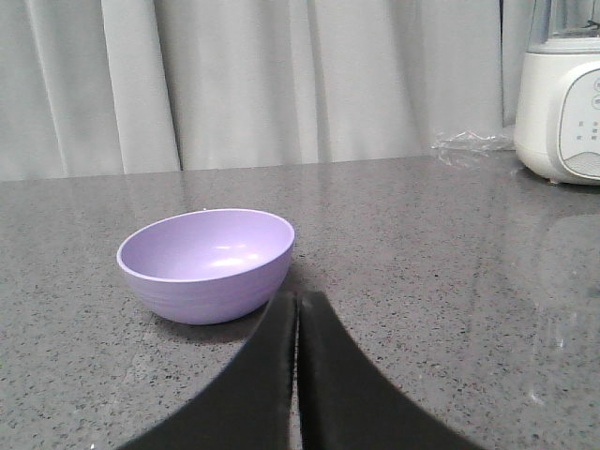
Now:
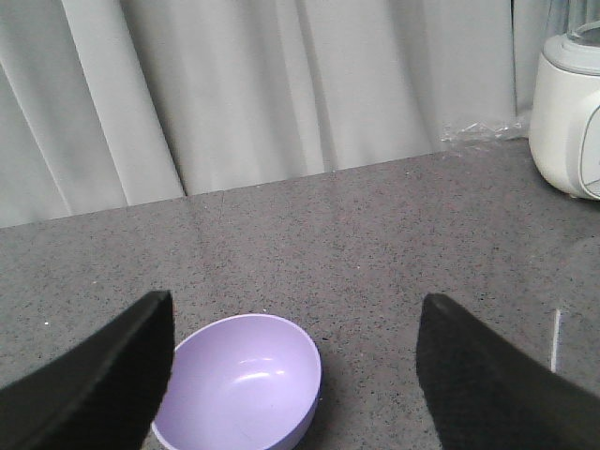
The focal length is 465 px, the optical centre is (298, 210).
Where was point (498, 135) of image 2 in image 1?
[485, 146]
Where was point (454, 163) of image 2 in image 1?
[442, 163]
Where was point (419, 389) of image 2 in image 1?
[390, 288]
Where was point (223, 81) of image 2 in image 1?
[233, 63]
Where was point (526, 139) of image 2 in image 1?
[511, 148]
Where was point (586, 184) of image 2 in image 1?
[565, 159]
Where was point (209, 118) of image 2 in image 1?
[215, 98]
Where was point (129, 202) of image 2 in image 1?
[126, 171]
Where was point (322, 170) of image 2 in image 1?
[316, 161]
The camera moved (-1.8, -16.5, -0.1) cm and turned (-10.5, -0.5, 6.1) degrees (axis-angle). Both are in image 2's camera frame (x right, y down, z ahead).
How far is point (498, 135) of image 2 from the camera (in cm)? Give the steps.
Same point in image 1: (485, 146)
Lens distortion: small
Corrected for the turn = (485, 146) rotated by (10.5, 0.5, -6.1) degrees = (486, 34)
Disparity in y = 34 − 135 = -101 px
Pixels from centre = 34 − 210 = -176 px
Depth = (focal length × move down − pixels from centre × move ahead) ÷ disparity = (465 × (-16.5) − (-176) × (-0.1)) ÷ (-101) = (-7672.5 − 17.6) ÷ (-101) = -7690.1 ÷ (-101) = 76.1 cm
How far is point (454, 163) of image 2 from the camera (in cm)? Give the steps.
Same point in image 1: (442, 163)
Lens distortion: small
Corrected for the turn = (442, 163) rotated by (10.5, 0.5, -6.1) degrees = (442, 58)
Disparity in y = 58 − 163 = -105 px
Pixels from centre = 58 − 210 = -152 px
Depth = (focal length × move down − pixels from centre × move ahead) ÷ disparity = (465 × (-16.5) − (-152) × (-0.1)) ÷ (-105) = (-7672.5 − 15.2) ÷ (-105) = -7687.7 ÷ (-105) = 73.2 cm
